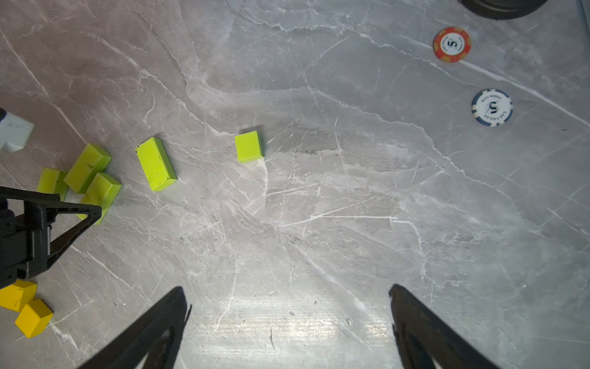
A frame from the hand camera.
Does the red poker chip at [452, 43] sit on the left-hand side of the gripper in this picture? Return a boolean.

false

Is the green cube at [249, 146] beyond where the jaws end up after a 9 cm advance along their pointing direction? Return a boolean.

true

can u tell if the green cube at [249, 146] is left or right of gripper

left

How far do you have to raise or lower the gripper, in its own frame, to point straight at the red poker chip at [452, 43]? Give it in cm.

11.4 cm up

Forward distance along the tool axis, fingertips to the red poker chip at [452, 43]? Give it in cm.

23.1 cm

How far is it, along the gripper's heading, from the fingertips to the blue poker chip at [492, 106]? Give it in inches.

7.3 in

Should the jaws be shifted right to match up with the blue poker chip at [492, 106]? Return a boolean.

true

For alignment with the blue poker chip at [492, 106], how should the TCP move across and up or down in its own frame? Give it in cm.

23.2 cm to the right, then 5.3 cm up

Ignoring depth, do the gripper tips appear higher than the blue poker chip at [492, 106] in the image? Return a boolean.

false

